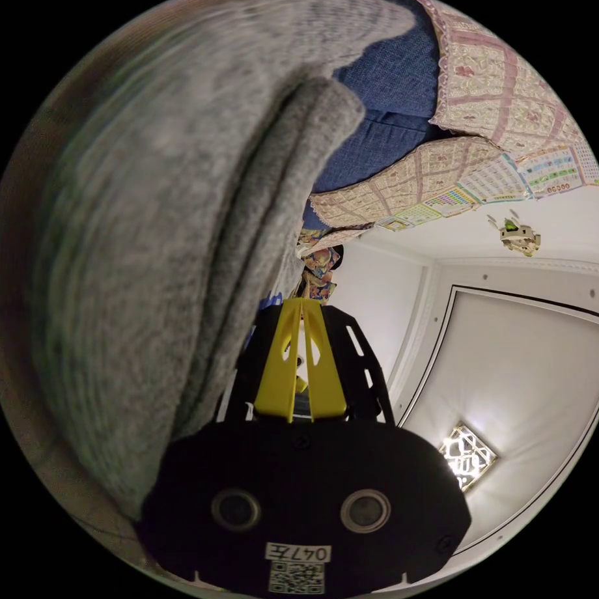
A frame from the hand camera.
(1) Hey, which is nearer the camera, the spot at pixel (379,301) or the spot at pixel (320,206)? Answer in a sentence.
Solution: Of the spot at pixel (379,301) and the spot at pixel (320,206), the one in front from the camera's view is the spot at pixel (320,206).
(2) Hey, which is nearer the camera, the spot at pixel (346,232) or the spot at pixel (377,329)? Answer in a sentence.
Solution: Of the spot at pixel (346,232) and the spot at pixel (377,329), the one in front from the camera's view is the spot at pixel (346,232).
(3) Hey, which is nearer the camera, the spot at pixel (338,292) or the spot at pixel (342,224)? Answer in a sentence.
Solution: Of the spot at pixel (338,292) and the spot at pixel (342,224), the one in front from the camera's view is the spot at pixel (342,224).
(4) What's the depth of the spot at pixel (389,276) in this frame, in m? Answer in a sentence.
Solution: Looking through the camera, the spot at pixel (389,276) is about 4.30 m away.
